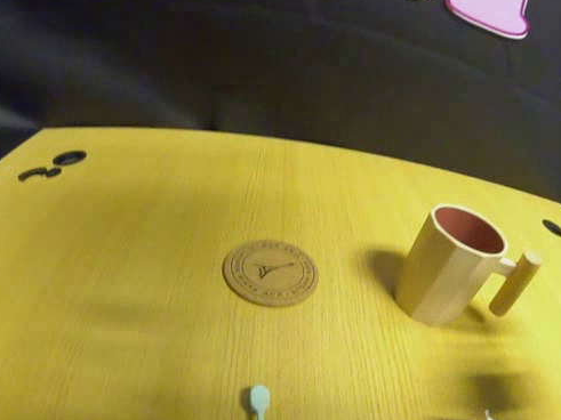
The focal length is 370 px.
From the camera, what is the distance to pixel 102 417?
0.185 m

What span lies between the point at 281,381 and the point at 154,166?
390 millimetres

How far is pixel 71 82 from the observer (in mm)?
519

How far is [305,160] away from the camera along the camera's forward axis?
0.586 meters

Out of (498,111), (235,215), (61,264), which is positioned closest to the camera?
(61,264)

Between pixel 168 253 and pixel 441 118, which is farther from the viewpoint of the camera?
pixel 441 118

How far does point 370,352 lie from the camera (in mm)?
273

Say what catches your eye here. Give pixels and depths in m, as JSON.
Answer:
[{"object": "wooden desktop", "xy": [33, 345], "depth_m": 0.223}, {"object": "cup", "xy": [450, 263], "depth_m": 0.270}, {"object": "coaster", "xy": [270, 273], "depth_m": 0.339}]

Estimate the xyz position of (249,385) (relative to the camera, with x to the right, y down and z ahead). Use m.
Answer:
(-0.023, 0.140, 0.231)

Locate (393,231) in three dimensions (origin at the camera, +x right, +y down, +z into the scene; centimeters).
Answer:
(14.1, 2.6, 44.0)

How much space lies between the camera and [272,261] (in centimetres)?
35.6

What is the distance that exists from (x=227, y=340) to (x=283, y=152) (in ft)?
1.351

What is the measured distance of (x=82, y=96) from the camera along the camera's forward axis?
545 millimetres

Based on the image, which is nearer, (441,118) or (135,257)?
(135,257)

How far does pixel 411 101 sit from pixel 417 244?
0.360 meters

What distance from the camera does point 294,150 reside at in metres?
0.619

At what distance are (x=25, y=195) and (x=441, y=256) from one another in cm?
49.0

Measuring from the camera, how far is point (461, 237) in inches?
12.90
